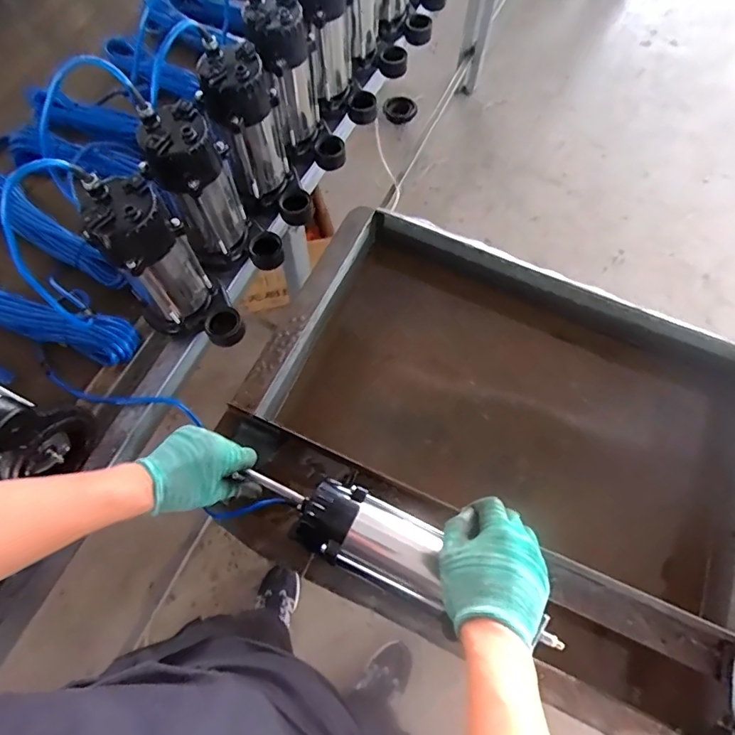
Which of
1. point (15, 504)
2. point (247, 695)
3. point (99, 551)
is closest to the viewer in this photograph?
point (247, 695)

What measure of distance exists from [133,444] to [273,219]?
0.441 m

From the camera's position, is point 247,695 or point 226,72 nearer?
point 247,695

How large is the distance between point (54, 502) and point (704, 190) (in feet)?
8.185

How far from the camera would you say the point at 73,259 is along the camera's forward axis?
775 mm

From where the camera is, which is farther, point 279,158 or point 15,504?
point 279,158

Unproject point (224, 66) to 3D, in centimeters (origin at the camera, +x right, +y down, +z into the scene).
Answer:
(-19.9, -42.1, 66.2)

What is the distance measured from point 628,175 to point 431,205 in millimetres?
876

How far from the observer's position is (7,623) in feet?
1.925

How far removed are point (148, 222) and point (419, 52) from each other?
7.070 ft

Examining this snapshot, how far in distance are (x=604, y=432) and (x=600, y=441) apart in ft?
0.063

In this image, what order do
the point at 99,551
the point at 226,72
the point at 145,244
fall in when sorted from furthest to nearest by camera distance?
the point at 99,551
the point at 226,72
the point at 145,244

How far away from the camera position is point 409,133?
2035mm

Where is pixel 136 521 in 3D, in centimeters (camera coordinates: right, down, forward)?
(-65.4, 43.5, 133.9)

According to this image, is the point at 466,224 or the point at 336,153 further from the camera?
the point at 466,224

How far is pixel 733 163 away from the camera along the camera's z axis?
2.075m

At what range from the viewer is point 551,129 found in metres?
2.030

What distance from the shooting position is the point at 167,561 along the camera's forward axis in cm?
138.7

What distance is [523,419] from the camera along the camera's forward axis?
0.899m

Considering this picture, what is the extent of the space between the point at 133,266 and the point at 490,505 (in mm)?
491

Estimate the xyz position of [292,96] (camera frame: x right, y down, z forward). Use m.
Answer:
(-0.124, -0.450, 0.786)

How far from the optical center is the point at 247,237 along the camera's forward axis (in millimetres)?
778

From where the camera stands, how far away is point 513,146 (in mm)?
2048
